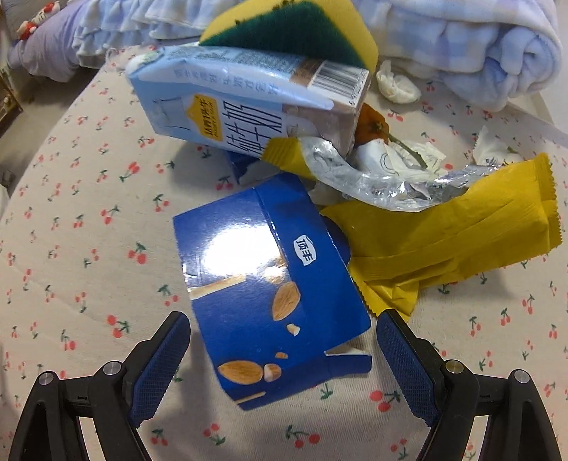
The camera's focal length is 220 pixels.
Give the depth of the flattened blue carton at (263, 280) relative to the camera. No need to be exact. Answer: It's roughly 11cm from the lens.
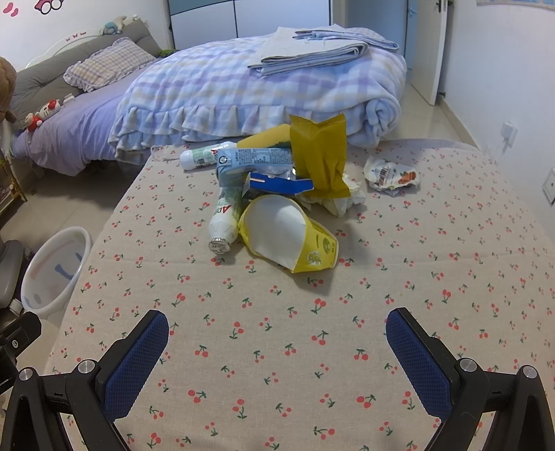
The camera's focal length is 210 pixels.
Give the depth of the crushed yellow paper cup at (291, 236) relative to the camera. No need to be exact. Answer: It's roughly 24cm from the lens.
